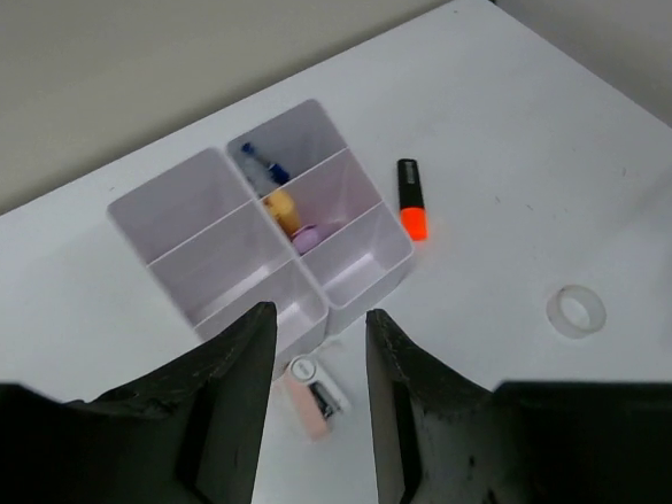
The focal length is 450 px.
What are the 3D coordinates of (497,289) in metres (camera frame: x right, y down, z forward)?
(0.166, 0.039, 0.459)

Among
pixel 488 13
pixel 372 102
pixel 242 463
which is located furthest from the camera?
pixel 488 13

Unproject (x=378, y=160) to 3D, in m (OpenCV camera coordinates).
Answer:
(0.050, -0.108, 0.534)

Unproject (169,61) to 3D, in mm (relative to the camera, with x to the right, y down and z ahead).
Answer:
(-170, -195, 463)

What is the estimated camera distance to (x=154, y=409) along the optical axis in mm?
62

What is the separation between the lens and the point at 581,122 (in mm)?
594

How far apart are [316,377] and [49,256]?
0.948 feet

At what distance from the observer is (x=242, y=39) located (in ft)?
1.659

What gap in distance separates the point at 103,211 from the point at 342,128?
0.286 meters

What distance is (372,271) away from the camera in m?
0.456

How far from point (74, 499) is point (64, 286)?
1.462ft

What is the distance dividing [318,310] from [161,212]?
0.150m

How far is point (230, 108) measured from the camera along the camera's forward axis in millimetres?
554

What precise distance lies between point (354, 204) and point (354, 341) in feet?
0.422

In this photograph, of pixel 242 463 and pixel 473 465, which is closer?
pixel 473 465

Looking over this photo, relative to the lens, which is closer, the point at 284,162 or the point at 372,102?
the point at 284,162

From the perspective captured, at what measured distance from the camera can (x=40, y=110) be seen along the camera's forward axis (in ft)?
1.350

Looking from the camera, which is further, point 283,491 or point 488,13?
point 488,13

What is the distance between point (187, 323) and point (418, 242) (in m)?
0.258

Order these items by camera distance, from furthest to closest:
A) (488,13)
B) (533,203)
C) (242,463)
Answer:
(488,13), (533,203), (242,463)

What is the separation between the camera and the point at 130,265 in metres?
0.440

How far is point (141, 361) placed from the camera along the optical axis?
39.5cm

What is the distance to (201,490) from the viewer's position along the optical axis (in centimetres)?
7.2
